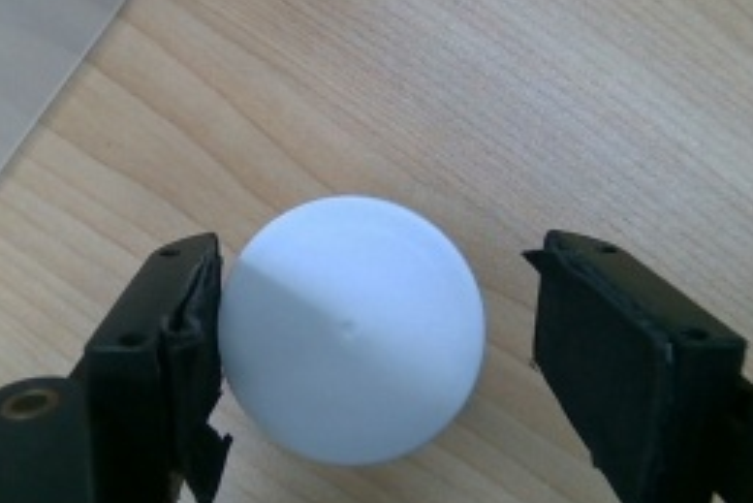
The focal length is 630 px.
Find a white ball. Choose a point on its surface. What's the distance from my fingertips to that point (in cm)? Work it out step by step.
Where the fingertips would meet: pixel (377, 269), depth ≈ 11.2 cm
White ball: pixel (353, 327), depth ≈ 9.3 cm
Forward = object depth − fingertip depth = 9.3 − 11.2 = -1.9 cm
Right of the fingertips ≈ -0.5 cm
Down from the fingertips ≈ 0.7 cm
Straight-line distance = √(forward² + right² + down²) = √((-1.9)² + (-0.5)² + 0.7²) = 2.1 cm
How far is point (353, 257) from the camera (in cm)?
9.5
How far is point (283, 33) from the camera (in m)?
0.154
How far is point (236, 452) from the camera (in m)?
0.145
